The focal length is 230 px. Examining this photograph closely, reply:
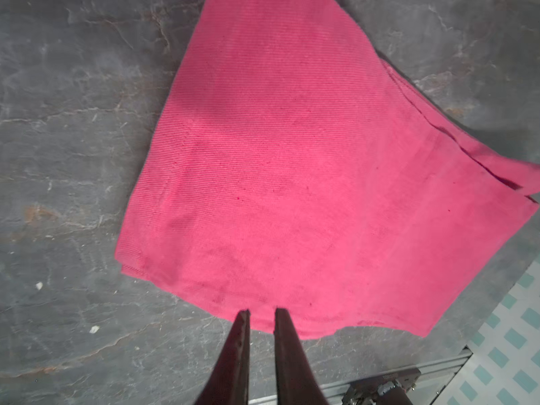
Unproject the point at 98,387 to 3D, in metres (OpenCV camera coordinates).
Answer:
(-0.176, 0.177, 0.230)

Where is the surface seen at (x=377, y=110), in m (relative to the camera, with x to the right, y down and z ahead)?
(0.088, -0.071, 0.188)

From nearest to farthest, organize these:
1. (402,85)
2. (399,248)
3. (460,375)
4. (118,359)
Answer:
(402,85) → (118,359) → (399,248) → (460,375)

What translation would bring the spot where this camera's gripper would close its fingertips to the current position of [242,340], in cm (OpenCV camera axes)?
(-0.6, -0.5, -2.0)

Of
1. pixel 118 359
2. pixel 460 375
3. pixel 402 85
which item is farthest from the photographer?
pixel 460 375

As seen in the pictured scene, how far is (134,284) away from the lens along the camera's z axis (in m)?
0.19

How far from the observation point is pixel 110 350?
0.21 m

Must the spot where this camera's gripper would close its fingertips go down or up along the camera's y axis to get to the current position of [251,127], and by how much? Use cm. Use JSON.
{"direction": "up", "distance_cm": 9.7}

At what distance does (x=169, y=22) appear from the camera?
130 mm

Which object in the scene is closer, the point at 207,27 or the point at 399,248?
the point at 207,27

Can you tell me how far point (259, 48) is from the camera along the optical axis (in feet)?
0.46

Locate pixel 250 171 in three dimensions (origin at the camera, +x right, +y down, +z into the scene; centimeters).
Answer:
(-1.4, -2.1, 16.7)

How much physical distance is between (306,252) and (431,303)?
0.927 feet

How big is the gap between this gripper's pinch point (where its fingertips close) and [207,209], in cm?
9.6

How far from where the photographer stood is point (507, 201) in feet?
0.94

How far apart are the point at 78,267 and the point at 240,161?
14.9 cm

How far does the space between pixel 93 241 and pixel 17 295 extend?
68 millimetres

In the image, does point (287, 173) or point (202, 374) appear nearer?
point (287, 173)

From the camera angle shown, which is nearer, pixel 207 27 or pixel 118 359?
pixel 207 27

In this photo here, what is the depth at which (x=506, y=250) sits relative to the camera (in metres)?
0.42

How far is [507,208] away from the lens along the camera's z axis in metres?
0.29

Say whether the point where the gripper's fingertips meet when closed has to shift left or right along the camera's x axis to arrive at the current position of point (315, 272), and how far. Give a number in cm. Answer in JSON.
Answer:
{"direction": "right", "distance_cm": 4.8}

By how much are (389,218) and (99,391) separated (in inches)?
13.57

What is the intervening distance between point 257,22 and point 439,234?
30.3 cm

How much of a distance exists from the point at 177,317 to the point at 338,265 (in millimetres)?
170

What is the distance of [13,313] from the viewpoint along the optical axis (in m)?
0.17

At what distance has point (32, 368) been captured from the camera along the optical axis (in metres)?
0.19
